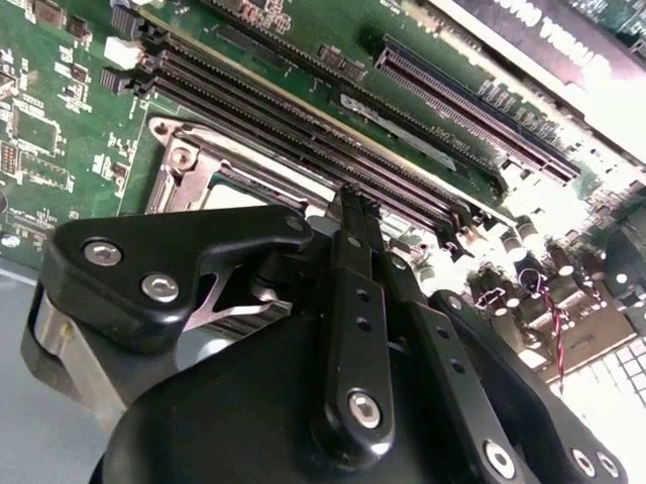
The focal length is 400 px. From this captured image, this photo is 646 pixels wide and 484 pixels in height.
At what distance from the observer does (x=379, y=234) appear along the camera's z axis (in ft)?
0.442

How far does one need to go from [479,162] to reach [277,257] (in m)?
0.099

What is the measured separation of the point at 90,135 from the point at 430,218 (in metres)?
0.146

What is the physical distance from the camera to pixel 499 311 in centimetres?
19.9

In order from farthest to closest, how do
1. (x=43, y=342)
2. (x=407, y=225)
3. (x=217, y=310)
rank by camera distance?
(x=407, y=225) → (x=217, y=310) → (x=43, y=342)

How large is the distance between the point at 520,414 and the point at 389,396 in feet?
0.136

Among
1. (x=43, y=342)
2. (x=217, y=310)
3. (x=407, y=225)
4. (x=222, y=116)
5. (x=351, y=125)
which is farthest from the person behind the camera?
(x=407, y=225)

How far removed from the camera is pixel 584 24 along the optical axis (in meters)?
0.067

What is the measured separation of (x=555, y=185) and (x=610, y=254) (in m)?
0.053

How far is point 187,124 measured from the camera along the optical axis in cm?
15.4

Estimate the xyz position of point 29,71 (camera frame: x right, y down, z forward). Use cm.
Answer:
(-10.8, -6.3, 14.7)

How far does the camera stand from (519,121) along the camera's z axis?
14.8cm

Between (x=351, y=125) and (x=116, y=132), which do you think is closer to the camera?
(x=351, y=125)

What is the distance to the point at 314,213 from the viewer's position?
17.3 cm

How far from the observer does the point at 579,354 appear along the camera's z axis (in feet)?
0.609

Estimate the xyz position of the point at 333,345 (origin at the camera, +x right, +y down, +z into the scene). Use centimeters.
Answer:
(0.2, 1.9, 7.3)

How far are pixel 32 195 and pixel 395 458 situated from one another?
0.197 metres

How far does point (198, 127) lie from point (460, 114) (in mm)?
97

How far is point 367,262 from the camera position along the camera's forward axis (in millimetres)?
110

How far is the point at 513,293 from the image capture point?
0.195 m

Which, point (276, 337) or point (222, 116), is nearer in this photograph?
point (276, 337)

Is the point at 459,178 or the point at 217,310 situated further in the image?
the point at 459,178

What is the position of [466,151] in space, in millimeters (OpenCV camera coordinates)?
(57, -35, 157)
